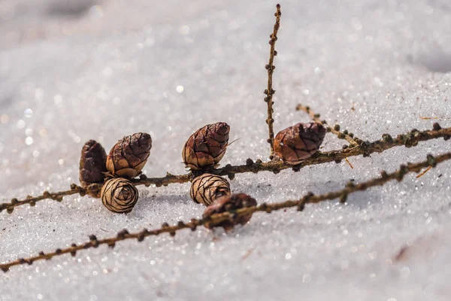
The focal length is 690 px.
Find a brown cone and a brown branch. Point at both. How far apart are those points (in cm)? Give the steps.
Brown cone: pixel (229, 207), depth ≈ 28.0 cm
Brown branch: pixel (270, 80), depth ≈ 30.2 cm
Offset in the image plane ≈ 5.6 cm
Depth offset = 30.2 - 28.0 = 2.2 cm
Total distance = √(offset in the image plane² + depth offset²) = √(5.6² + 2.2²) = 6.0 cm
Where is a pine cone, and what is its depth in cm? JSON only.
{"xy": [298, 142], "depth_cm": 28.9}
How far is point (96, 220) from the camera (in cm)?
31.6
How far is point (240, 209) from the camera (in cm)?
27.8
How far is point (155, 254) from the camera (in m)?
0.284
